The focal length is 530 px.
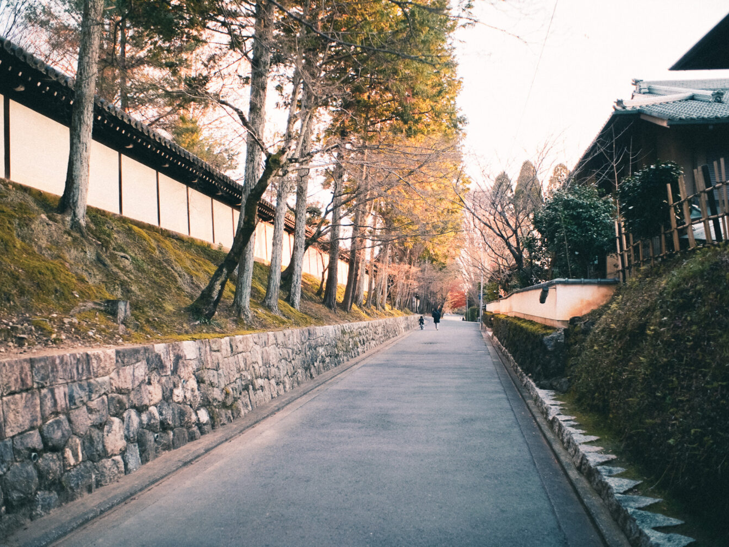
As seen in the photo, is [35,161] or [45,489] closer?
[45,489]

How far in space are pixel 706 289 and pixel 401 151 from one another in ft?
31.6

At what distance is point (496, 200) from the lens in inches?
817

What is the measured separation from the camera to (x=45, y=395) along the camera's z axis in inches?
175

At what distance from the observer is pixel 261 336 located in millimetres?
9948

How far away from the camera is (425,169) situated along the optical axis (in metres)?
15.7

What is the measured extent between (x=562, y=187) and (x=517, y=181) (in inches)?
116

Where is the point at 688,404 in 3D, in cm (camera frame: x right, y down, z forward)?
(248, 100, 414)

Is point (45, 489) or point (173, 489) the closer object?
point (45, 489)

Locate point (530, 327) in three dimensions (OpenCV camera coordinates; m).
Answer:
(3.94, 1.29, 12.79)

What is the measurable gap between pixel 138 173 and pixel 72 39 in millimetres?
7311

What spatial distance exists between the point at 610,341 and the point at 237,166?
18954mm

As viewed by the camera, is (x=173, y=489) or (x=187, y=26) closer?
(x=173, y=489)

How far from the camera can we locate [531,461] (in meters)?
6.11

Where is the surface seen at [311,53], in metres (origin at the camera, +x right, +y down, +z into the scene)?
(-1.48, -6.19, 14.96)

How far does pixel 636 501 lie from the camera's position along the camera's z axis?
4.11 meters

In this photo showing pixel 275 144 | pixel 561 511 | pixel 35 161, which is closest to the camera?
pixel 561 511

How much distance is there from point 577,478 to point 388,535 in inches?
91.4

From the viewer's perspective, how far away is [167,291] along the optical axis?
1098 cm

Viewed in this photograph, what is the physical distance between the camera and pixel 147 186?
15.0m

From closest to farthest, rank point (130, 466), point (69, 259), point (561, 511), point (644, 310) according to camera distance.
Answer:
1. point (561, 511)
2. point (130, 466)
3. point (644, 310)
4. point (69, 259)

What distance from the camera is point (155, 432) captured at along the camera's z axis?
19.9ft

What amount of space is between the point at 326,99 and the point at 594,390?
31.7ft
